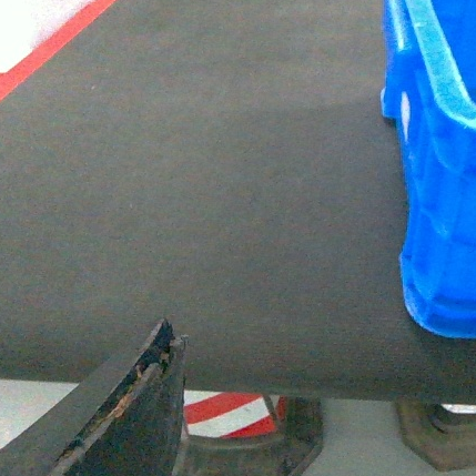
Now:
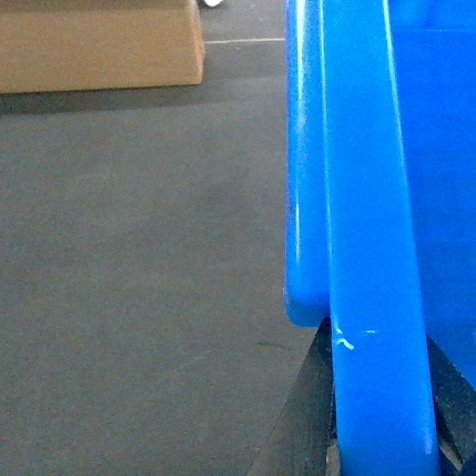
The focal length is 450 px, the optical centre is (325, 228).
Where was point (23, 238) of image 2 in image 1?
[241, 33]
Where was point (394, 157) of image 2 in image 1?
moved
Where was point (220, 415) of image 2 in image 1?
hidden
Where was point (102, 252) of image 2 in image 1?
[312, 48]
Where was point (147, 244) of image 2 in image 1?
[352, 47]
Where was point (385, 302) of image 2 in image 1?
moved
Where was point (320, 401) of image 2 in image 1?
on the gripper
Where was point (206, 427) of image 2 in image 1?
hidden
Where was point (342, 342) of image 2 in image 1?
moved
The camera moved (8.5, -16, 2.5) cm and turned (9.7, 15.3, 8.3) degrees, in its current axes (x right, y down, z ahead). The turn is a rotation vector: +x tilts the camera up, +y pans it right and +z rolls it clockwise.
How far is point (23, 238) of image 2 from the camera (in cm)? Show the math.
In image 1: (241, 33)
Lens distortion: small
Without the rotation = (241, 33) rotated by (-9.7, -15.3, -8.3) degrees = (92, 127)
Disparity in y = 127 − 238 = -111 px
Pixels from centre = 127 − 228 = -101 px
Depth = (focal length × move down − pixels from centre × move ahead) / disparity = (450 × (-16) − (-101) × 2.5) / (-111) = (-7200 − (-252.5)) / (-111) = -6947.5 / (-111) = 62.6 cm
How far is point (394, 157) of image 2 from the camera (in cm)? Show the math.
In image 1: it moved, so can't triangulate
Estimated depth ≈ 8.0 cm
